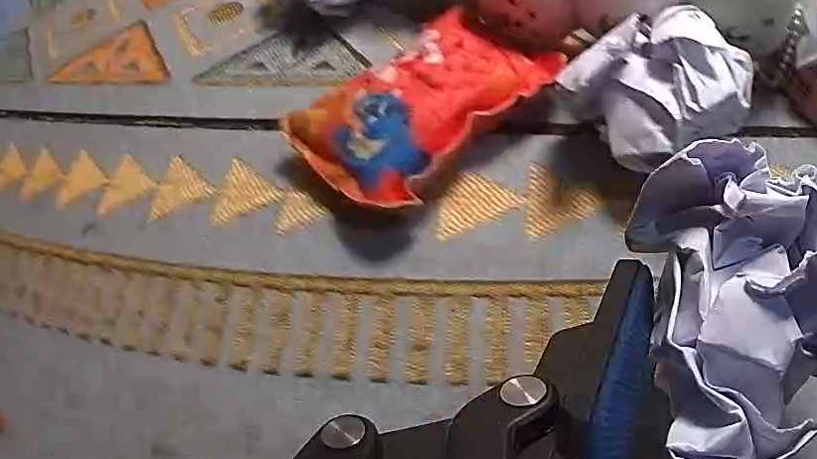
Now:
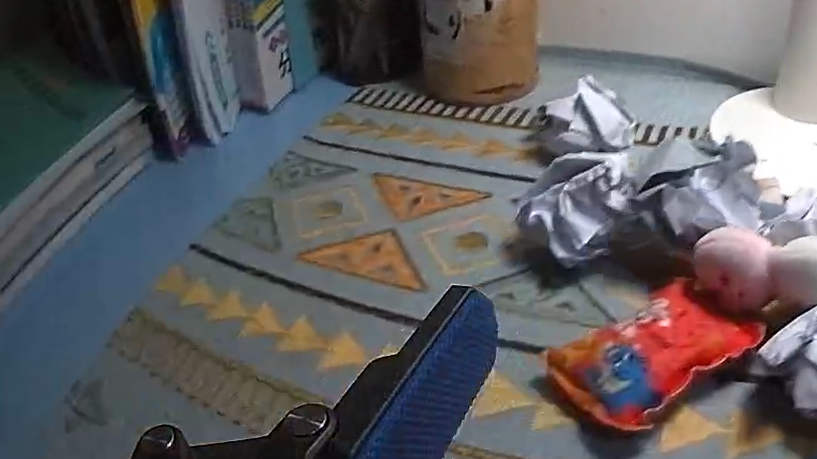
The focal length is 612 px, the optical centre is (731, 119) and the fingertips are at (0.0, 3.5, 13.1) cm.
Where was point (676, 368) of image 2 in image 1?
[449, 116]
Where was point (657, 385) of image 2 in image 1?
[423, 141]
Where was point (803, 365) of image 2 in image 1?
[617, 94]
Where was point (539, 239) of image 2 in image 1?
out of view
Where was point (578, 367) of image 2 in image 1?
[324, 130]
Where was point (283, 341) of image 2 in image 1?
[26, 184]
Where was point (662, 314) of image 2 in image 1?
[430, 48]
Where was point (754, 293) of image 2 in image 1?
[550, 9]
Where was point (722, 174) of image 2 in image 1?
out of view
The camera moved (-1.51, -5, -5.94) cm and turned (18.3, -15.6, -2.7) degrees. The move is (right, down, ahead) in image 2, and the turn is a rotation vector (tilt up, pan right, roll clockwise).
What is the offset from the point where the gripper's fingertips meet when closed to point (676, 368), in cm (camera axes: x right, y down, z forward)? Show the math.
Same point in image 1: (449, 116)
Lens distortion: too large to triangulate
Estimated depth ≈ 23.4 cm
Right of the camera ≈ -2.2 cm
Down from the camera ≈ 10.1 cm
From the fingertips = (right, down, depth) − fingertips = (-2.2, 10.1, 23.4) − (0.0, 3.5, 13.1) = (-2.2, 6.6, 10.3) cm
Between the fingers? no
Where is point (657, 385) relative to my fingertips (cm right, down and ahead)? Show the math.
Same point in image 1: (423, 141)
Lens distortion: too large to triangulate
Estimated depth ≈ 22.6 cm
Right of the camera ≈ -2.9 cm
Down from the camera ≈ 10.6 cm
From the fingertips = (right, down, depth) − fingertips = (-2.9, 10.6, 22.6) − (0.0, 3.5, 13.1) = (-2.9, 7.1, 9.5) cm
Between the fingers? no
